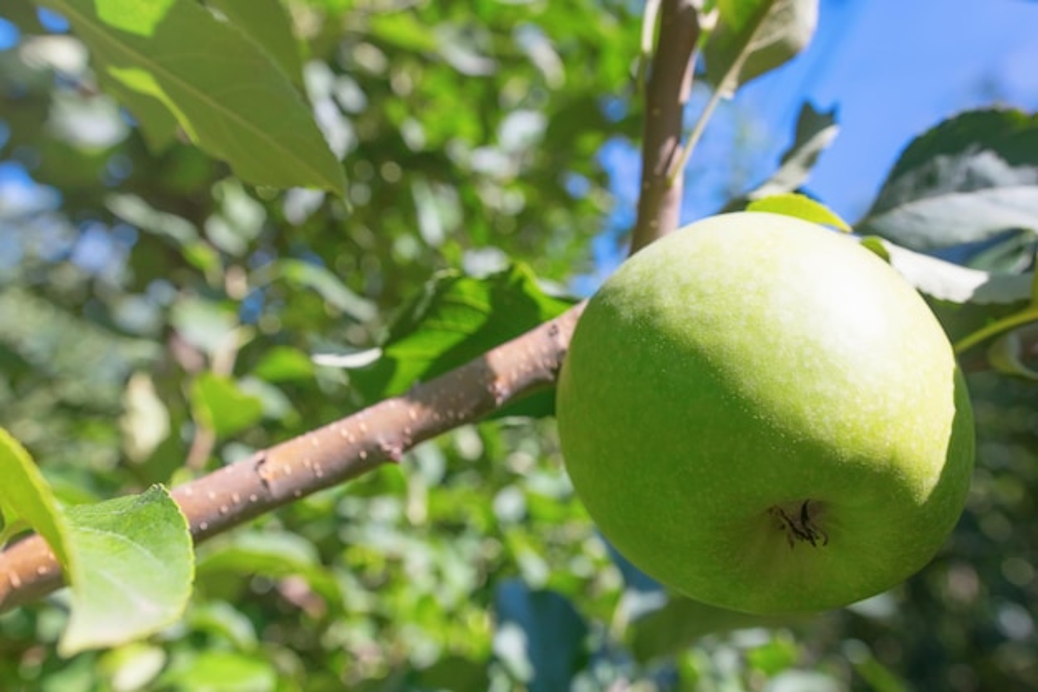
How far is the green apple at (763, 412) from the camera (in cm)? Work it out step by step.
Edge pixels: (554, 407), (971, 407)
Real size ≈ 6.8 cm
Size in the image = 971 - 554 = 417 px
Focal length ≈ 1410 px
Distance = focal length * real size / size in the image = 1410 * 6.8 / 417 = 23.0 cm
